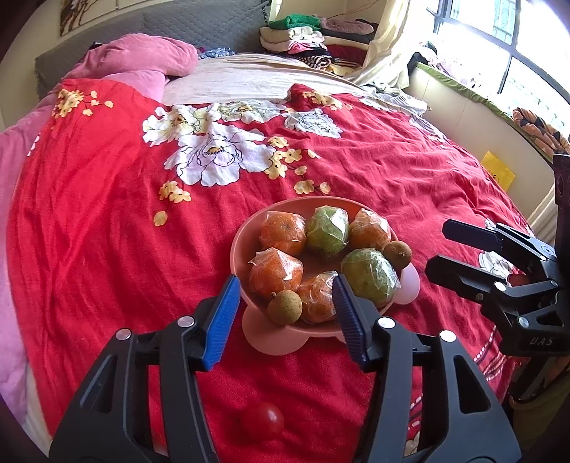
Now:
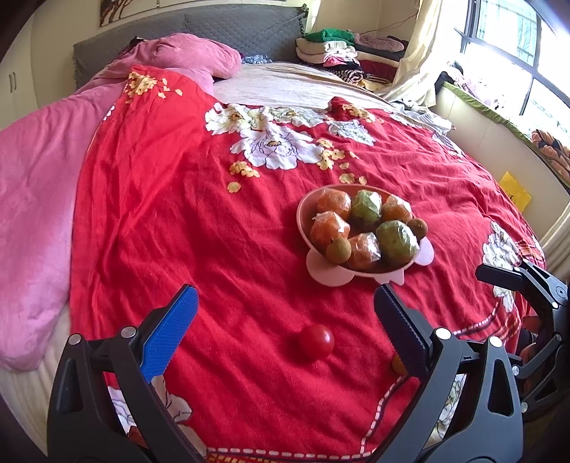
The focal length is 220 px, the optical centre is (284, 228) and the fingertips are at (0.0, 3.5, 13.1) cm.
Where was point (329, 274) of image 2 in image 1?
[274, 339]
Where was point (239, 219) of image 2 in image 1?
[161, 267]
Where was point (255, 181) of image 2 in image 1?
[183, 208]
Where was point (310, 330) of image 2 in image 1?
[252, 410]
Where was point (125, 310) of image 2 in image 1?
[69, 377]
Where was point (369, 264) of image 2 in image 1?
[330, 317]
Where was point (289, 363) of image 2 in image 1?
[233, 444]
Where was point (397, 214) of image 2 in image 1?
[369, 237]
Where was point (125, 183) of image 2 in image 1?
[49, 230]
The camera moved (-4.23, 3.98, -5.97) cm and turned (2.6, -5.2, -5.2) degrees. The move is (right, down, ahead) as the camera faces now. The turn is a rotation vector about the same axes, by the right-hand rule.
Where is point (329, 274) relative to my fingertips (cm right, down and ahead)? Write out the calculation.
Match in image 1: (274, 339)
Lens distortion: too large to triangulate
Depth by eye: about 19.1 cm
Right of the camera: about 4.0 cm
Down from the camera: about 4.2 cm
Offset = (right, down, depth) - fingertips = (4.0, 4.2, 19.1) - (0.0, 3.5, 13.1) = (4.0, 0.7, 6.0) cm
Between the fingers? no
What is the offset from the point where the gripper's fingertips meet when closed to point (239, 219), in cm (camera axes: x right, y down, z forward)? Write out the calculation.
Match in image 1: (161, 267)
Lens distortion: too large to triangulate
Depth by eye: about 22.7 cm
Right of the camera: about -4.8 cm
Down from the camera: about -0.9 cm
Offset = (right, down, depth) - fingertips = (-4.8, -0.9, 22.7) - (0.0, 3.5, 13.1) = (-4.8, -4.4, 9.6) cm
Between the fingers? no
